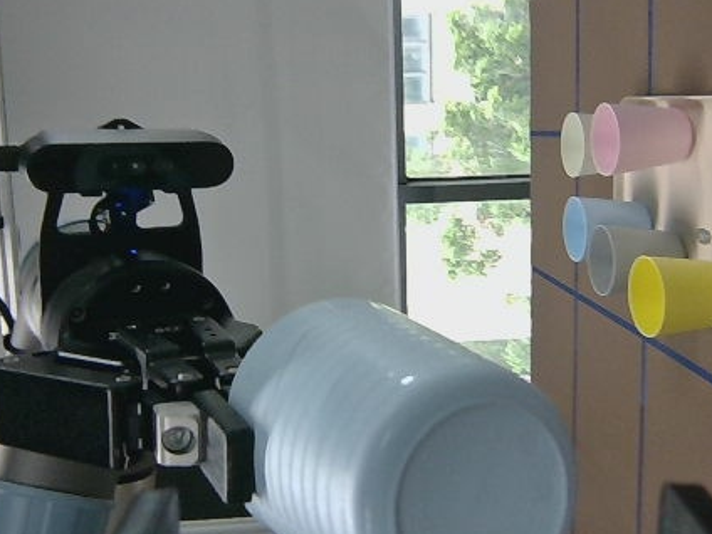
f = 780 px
Input: I need the actual distance from point (657, 91) to point (531, 402), not the on-screen one. Use cm.
Output: 75.6
Input: Depth estimate for point (531, 402), please. Use cm.
Output: 20.4
Input: How far away does point (657, 91) sit from the point where this was shot in cm?
Output: 86.0
Input: Is point (472, 398) further back in the scene than point (625, 413)? (yes/no)
Output: No.
Input: How far off is point (608, 326) from whoever took this picture in cm?
Output: 105.9
